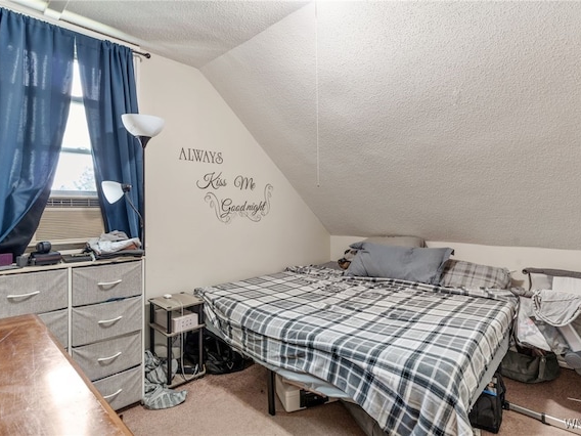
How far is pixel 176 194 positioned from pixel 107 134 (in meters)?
0.68

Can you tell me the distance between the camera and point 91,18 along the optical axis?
7.18ft

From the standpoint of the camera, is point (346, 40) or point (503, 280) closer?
point (346, 40)

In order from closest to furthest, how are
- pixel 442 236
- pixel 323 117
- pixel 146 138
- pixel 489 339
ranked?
pixel 489 339
pixel 146 138
pixel 323 117
pixel 442 236

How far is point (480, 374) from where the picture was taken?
1.65 m

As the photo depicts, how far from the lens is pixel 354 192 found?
3.34 m

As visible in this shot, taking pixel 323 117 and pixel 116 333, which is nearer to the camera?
pixel 116 333

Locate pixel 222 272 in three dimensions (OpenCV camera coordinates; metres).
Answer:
(-0.62, 0.50, 3.16)

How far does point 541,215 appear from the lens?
2540mm

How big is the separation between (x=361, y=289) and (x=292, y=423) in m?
1.18

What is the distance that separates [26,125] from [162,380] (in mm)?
1832

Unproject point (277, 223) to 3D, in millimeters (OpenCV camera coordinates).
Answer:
(-133, 60, 3627)

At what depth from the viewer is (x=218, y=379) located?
2561mm

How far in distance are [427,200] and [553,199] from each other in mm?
896

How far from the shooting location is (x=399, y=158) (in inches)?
108

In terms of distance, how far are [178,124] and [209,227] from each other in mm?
902

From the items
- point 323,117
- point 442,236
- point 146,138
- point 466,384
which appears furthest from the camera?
point 442,236

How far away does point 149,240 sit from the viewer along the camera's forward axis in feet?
8.72

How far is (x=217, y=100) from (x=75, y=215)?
1516 mm

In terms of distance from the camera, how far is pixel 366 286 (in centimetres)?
294

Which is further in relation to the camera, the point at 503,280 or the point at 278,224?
the point at 278,224

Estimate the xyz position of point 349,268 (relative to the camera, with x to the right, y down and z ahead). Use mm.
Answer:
(565, 485, 3260)

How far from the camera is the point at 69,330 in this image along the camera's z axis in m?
1.90
